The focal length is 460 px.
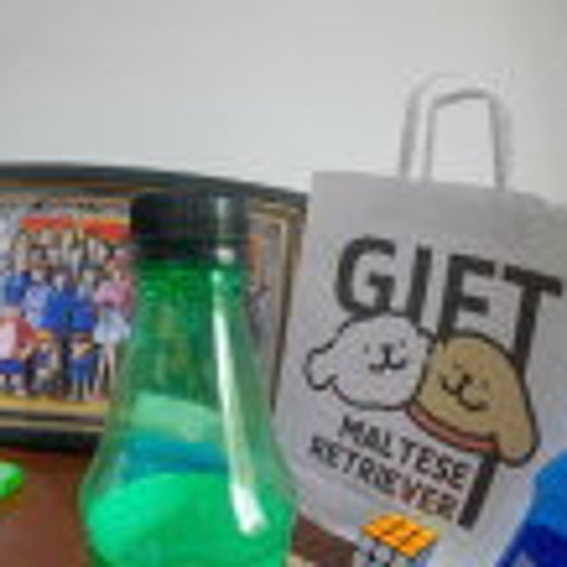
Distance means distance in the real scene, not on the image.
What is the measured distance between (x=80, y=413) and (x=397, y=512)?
378 mm

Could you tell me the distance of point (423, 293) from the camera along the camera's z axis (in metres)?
0.393

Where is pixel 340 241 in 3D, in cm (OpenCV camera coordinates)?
(5.7, -4.3, 45.1)

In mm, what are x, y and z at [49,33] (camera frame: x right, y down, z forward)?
(-312, -407, 544)

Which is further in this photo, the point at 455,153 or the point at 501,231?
the point at 455,153

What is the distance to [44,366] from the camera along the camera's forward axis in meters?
0.480

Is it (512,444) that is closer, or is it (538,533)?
(538,533)

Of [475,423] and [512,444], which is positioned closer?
[512,444]

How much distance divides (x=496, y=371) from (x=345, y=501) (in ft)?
0.635

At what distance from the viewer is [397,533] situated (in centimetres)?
32.6

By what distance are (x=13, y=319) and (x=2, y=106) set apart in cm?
32.1

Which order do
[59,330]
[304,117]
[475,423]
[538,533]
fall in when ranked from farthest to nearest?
1. [304,117]
2. [59,330]
3. [475,423]
4. [538,533]

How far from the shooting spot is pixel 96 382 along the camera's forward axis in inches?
19.70

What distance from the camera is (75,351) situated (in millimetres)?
495

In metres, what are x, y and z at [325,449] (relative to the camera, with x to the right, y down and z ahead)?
(0.045, 0.161, 0.429)

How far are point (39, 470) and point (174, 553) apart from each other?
0.444 m

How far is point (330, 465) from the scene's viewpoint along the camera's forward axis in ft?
1.386

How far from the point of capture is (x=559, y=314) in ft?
1.027

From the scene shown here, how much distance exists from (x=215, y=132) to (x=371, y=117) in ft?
0.866

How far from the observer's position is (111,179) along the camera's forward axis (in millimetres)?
519

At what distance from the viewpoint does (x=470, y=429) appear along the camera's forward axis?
1.144ft

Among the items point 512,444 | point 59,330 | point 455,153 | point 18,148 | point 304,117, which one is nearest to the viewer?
point 512,444

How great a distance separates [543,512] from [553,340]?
0.135m
